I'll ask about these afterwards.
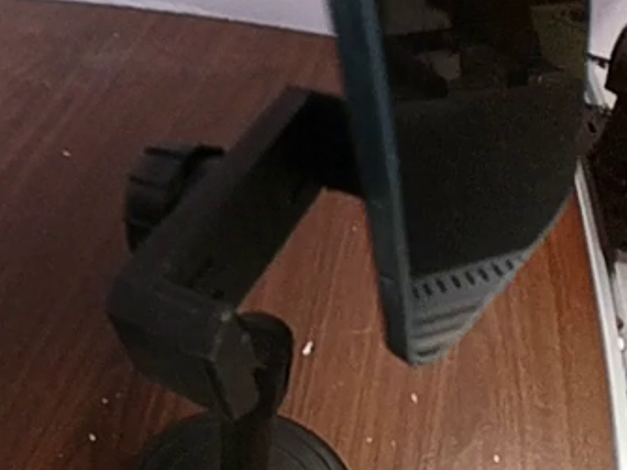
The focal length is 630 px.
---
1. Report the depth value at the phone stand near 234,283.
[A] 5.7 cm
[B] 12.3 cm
[B] 12.3 cm
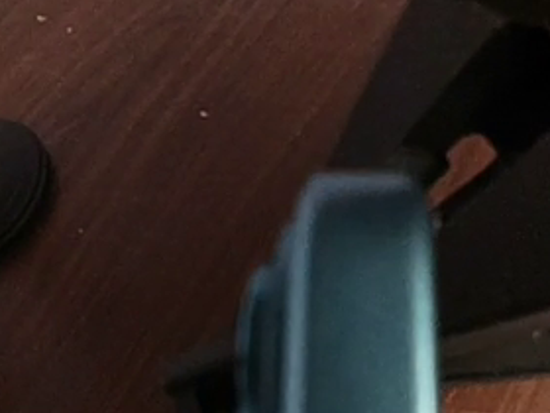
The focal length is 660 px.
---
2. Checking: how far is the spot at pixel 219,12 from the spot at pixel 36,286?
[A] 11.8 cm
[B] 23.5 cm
[B] 23.5 cm
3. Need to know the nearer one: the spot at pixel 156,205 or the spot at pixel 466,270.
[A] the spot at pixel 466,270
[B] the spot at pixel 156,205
[A] the spot at pixel 466,270
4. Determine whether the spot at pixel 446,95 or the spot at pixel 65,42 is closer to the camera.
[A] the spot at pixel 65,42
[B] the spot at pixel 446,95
[B] the spot at pixel 446,95
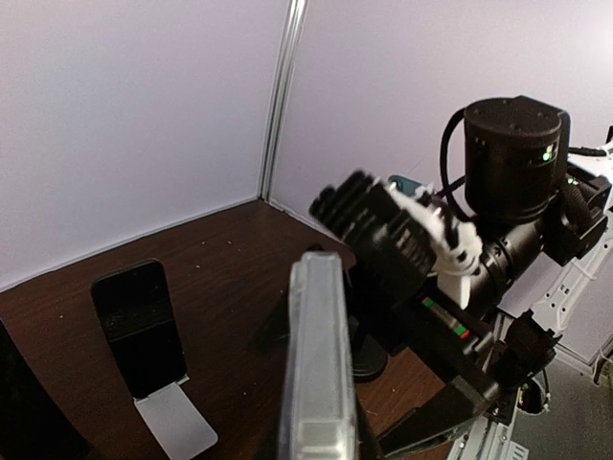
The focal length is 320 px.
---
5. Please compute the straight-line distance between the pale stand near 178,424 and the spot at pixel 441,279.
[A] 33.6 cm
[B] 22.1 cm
[A] 33.6 cm
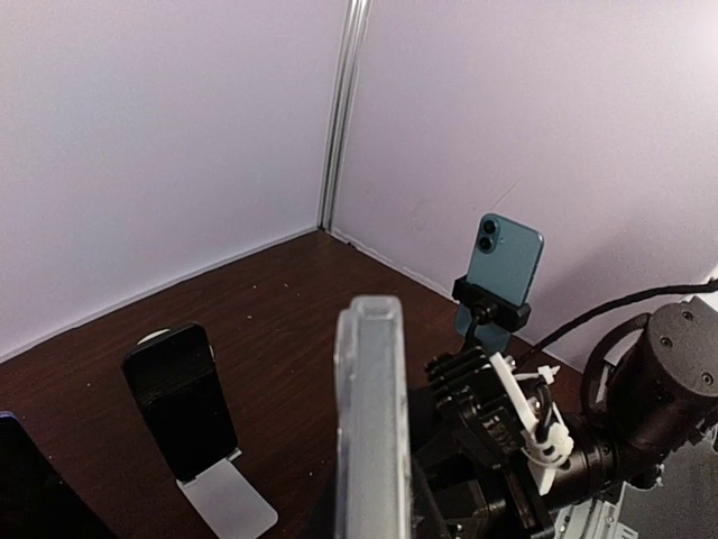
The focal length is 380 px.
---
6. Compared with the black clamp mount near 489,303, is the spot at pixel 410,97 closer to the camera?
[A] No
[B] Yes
[A] No
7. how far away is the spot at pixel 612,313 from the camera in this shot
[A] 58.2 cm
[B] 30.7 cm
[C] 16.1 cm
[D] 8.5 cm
[A] 58.2 cm
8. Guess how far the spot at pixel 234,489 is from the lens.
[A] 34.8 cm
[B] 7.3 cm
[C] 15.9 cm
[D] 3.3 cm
[A] 34.8 cm
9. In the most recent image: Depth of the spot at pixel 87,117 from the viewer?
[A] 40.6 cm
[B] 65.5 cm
[A] 40.6 cm
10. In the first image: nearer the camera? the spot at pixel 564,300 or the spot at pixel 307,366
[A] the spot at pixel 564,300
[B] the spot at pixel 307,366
[B] the spot at pixel 307,366
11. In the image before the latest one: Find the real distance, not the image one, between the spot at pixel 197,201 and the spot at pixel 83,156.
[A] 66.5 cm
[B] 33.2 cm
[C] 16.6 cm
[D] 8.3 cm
[B] 33.2 cm
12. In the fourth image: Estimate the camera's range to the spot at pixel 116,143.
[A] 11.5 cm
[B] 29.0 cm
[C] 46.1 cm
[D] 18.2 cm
[C] 46.1 cm
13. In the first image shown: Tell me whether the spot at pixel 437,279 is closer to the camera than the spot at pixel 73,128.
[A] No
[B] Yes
[B] Yes
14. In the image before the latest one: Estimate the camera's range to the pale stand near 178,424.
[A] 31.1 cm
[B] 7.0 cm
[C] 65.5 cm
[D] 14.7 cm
[A] 31.1 cm
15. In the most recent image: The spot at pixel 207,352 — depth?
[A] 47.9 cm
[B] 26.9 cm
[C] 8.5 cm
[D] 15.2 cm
[B] 26.9 cm
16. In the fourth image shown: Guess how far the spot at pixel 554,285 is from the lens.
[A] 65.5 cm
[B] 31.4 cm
[A] 65.5 cm
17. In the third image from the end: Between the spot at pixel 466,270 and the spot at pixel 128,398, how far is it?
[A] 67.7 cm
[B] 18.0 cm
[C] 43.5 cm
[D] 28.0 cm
[D] 28.0 cm
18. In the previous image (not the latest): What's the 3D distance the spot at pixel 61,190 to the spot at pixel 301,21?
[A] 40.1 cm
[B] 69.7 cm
[B] 69.7 cm
